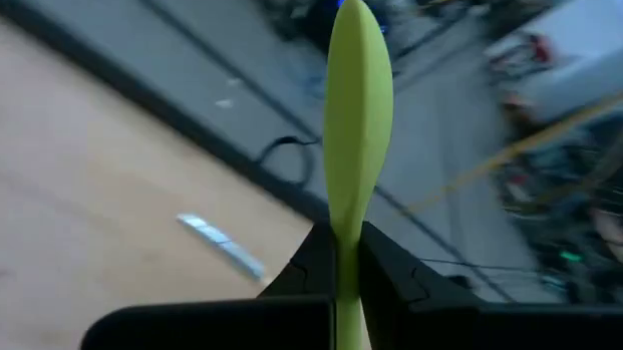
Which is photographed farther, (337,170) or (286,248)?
(286,248)

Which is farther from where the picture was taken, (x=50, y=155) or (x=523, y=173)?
(x=523, y=173)

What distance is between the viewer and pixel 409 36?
300.4 centimetres

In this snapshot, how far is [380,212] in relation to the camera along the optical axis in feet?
6.92

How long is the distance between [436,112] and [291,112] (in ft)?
7.47

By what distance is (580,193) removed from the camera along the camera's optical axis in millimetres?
3757

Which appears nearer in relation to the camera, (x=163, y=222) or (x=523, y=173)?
(x=163, y=222)

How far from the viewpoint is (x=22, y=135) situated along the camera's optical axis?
256mm

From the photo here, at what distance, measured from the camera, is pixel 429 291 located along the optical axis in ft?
0.20

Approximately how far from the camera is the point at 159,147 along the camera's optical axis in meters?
0.33

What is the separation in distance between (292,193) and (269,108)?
1.33m

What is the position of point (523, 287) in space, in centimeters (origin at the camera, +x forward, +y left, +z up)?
(312.2, -207.1, -110.0)

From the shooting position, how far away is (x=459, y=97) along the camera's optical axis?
4.09m

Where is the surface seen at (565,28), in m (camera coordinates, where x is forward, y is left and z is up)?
(3.338, -2.651, 1.529)

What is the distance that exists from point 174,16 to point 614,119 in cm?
479.9

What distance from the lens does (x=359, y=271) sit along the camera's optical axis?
0.301 ft

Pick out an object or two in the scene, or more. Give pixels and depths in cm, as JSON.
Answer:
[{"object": "yellow-green plastic spoon", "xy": [359, 124], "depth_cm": 8.8}]

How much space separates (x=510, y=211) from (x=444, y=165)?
156.0 cm
